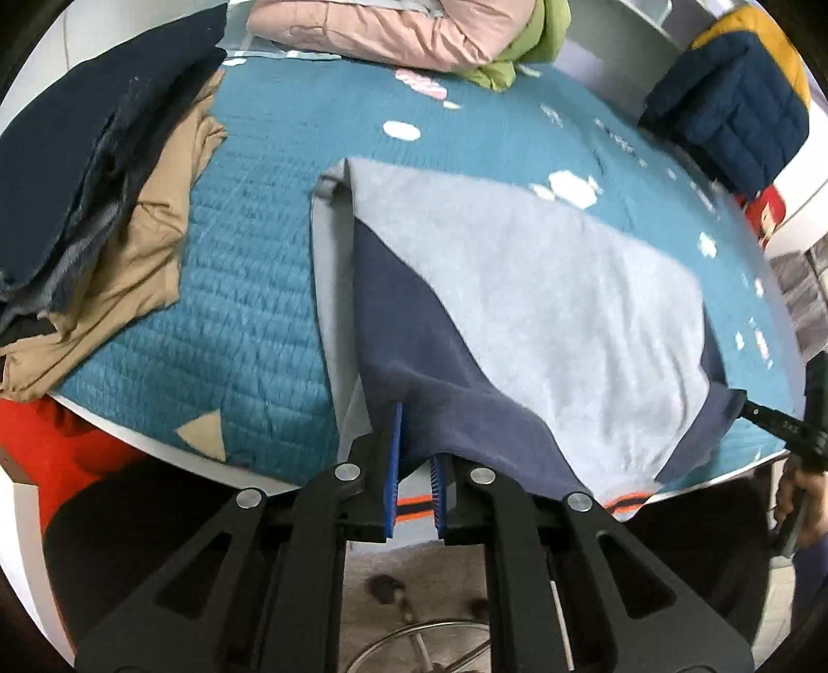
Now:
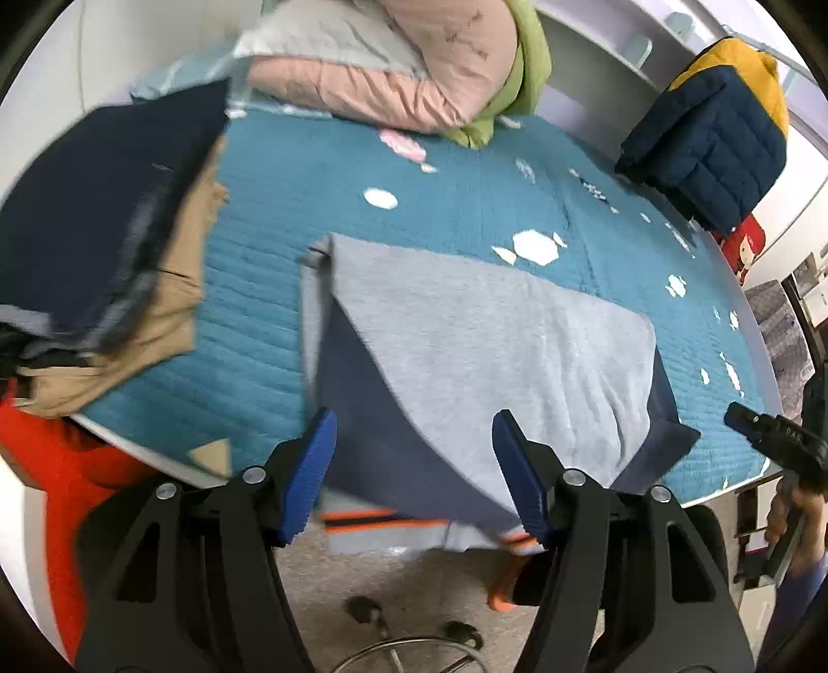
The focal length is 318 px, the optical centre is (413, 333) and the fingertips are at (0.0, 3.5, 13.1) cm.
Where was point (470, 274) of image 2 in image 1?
[516, 202]
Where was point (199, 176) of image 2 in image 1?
[186, 99]
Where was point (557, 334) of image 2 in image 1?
[615, 277]
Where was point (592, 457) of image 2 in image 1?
[657, 420]
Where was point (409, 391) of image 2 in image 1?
[469, 330]
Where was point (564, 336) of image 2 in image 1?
[623, 280]
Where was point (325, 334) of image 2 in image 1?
[342, 272]
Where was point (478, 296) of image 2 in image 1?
[528, 227]
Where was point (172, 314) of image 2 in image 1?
[147, 255]
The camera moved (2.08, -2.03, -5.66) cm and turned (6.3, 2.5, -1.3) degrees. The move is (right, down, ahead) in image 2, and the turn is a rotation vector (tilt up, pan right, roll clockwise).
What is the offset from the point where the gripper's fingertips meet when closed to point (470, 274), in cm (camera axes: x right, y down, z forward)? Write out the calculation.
Match in image 1: (516, 202)
Lens distortion: too large to triangulate
Estimated depth ~ 31.1 cm
Right of the camera ~ 5.7 cm
Down from the camera ~ -5.9 cm
Offset = (right, down, depth) - fingertips = (5.7, -5.9, 31.1) - (0.0, 3.5, 13.1) = (5.7, -9.4, 18.0) cm
Between the fingers? no
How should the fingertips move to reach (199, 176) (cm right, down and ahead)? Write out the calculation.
Match in image 1: (186, 99)
Lens distortion: too large to triangulate
Estimated depth ~ 20.3 cm
Right of the camera ~ -18.5 cm
Down from the camera ~ -13.6 cm
Offset = (right, down, depth) - fingertips = (-18.5, -13.6, 20.3) - (0.0, 3.5, 13.1) = (-18.5, -17.1, 7.2) cm
Between the fingers? no
